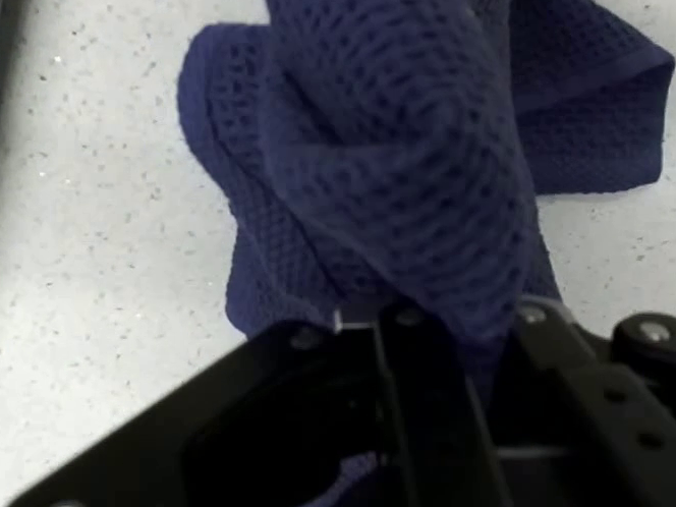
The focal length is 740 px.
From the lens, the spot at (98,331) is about 0.325 metres away.
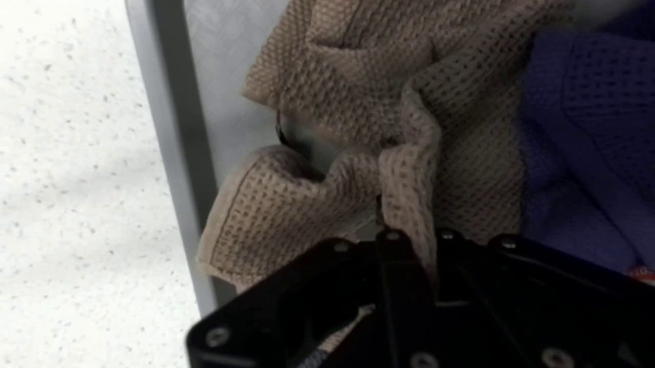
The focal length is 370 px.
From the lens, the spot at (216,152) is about 0.204 metres away.
